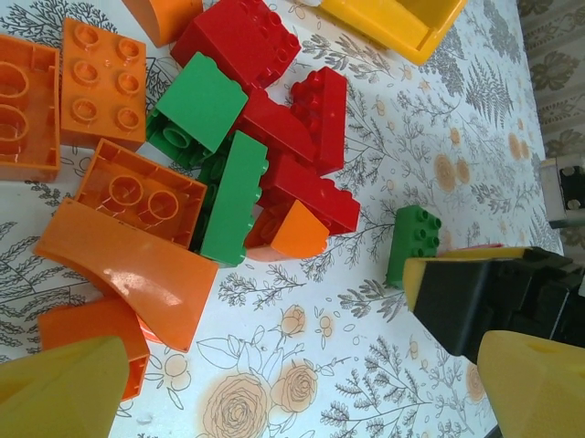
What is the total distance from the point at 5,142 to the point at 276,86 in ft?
0.505

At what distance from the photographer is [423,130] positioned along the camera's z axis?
346 mm

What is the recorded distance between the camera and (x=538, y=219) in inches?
20.40

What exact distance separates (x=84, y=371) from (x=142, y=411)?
0.316 ft

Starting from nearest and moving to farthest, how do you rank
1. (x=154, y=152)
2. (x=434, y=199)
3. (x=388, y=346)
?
(x=154, y=152)
(x=388, y=346)
(x=434, y=199)

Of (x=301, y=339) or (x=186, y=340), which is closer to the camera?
(x=186, y=340)

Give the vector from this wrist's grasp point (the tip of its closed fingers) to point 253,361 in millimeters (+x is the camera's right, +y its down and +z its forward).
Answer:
(-25, 43, 100)

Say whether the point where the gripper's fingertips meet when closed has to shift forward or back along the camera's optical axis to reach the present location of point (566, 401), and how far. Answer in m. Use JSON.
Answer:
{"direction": "back", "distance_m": 0.029}

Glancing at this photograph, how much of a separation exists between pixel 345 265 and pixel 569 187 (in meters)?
0.137

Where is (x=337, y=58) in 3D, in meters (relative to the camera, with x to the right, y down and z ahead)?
(0.033, -0.126, 0.278)

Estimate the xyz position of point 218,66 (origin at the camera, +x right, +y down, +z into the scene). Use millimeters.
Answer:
(-39, -78, 179)

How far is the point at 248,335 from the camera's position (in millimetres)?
194

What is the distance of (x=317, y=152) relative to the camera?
0.678ft

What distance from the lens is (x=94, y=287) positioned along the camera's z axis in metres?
0.151

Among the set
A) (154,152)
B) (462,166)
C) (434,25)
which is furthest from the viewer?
(462,166)

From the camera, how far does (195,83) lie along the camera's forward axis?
16.1 centimetres

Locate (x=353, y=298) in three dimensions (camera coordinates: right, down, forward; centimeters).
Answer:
(4.0, 5.6, 24.9)

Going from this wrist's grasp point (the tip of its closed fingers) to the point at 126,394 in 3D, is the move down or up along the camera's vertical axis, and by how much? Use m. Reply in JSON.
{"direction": "down", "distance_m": 0.036}

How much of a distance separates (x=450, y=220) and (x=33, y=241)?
0.333 meters

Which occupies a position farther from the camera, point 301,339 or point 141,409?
point 301,339

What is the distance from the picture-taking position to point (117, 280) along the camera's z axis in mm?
128

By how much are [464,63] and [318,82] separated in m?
0.309

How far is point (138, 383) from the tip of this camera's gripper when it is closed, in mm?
87

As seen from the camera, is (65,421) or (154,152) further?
(154,152)

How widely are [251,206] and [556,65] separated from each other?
693 millimetres

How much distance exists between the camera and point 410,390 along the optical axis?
10.77 inches

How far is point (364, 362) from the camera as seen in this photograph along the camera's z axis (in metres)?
0.246
